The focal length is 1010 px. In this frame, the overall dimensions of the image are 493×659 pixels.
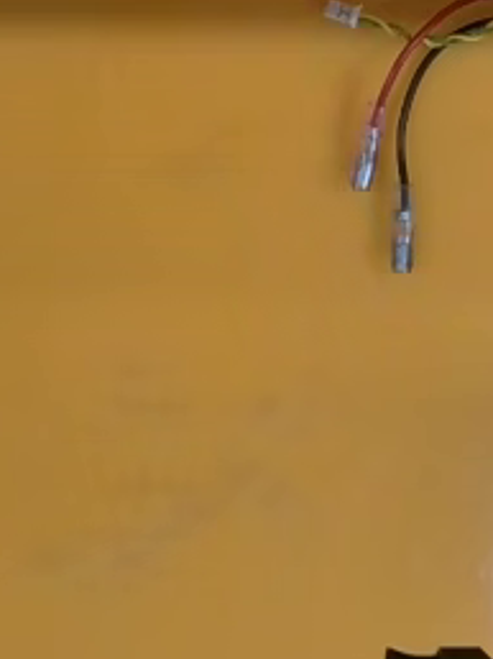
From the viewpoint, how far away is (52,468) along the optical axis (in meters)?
0.28

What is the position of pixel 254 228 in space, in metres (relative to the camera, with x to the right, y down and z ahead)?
(0.002, -0.026, 0.257)

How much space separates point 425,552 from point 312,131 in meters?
0.13

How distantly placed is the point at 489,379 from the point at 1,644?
0.16m

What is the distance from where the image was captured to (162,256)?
0.846ft

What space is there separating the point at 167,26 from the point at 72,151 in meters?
0.04

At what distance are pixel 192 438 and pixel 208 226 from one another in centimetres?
6.0

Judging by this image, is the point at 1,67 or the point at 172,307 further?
the point at 172,307

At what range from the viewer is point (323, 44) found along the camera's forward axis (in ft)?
0.79

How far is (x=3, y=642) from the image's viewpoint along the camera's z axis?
0.30 metres

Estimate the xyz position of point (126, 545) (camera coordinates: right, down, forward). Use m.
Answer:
(-0.034, 0.060, 0.291)

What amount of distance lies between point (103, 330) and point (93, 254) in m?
0.02

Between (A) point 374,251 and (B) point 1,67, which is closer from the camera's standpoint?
(B) point 1,67

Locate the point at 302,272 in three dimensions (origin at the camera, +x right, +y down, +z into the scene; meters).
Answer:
(0.014, -0.015, 0.263)

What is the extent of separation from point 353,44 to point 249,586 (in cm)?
15.5

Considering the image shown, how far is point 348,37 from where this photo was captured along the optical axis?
240mm

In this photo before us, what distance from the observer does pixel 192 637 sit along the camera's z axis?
0.999ft

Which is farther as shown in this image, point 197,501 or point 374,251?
point 197,501

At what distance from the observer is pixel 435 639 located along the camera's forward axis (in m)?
0.31

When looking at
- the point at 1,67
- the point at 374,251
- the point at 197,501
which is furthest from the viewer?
the point at 197,501

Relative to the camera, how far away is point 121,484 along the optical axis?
28.3 cm

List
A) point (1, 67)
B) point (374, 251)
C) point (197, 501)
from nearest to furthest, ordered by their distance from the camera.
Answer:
1. point (1, 67)
2. point (374, 251)
3. point (197, 501)

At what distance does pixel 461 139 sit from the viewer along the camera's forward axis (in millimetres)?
253
